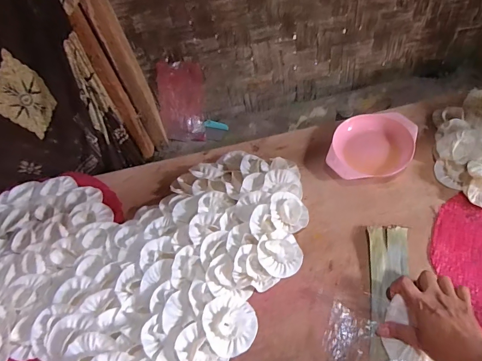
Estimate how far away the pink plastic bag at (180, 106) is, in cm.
80.1
